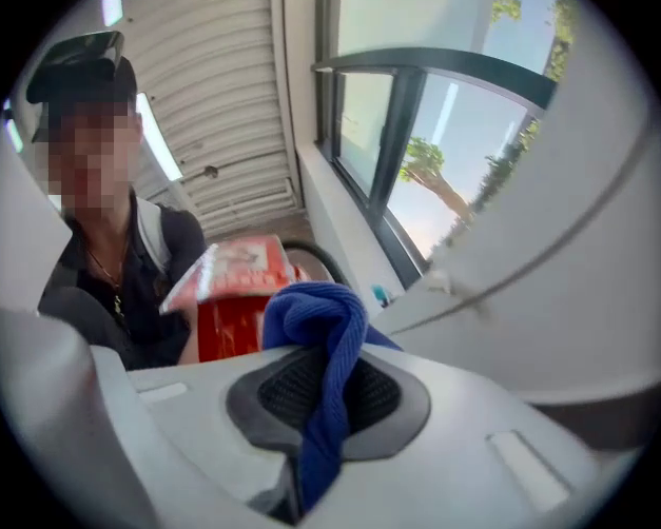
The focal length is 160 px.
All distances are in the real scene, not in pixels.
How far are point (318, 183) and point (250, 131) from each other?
153.8 cm

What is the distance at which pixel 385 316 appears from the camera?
61.2cm

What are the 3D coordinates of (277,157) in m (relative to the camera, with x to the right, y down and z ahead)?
(-0.819, -1.646, 2.113)

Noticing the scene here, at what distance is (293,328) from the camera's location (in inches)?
3.36

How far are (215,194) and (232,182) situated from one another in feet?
1.24

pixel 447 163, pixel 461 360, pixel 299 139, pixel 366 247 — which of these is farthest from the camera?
pixel 299 139

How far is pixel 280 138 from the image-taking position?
1885mm

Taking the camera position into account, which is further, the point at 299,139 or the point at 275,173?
the point at 275,173

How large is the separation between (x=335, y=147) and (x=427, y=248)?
127.9 cm

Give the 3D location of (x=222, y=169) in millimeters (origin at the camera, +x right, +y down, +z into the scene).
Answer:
(-1659, -1458, 1957)

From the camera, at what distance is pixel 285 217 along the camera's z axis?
9.288 feet

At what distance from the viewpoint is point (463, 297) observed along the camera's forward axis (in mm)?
235

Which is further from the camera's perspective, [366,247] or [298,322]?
[366,247]

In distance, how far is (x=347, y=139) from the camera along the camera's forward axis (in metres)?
1.13

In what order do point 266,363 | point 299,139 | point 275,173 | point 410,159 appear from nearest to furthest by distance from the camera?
point 266,363 < point 410,159 < point 299,139 < point 275,173

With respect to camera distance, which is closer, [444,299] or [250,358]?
[250,358]

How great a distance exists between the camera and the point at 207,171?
187.7 centimetres

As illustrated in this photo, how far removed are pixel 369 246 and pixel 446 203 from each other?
1.674 feet

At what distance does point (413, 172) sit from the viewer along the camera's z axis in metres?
0.68

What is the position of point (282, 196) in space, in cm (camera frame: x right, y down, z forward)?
(-83.4, -116.3, 254.0)

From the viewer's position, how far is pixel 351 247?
97.5cm

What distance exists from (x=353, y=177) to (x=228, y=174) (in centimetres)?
210.4

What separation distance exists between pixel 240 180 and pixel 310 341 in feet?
9.64
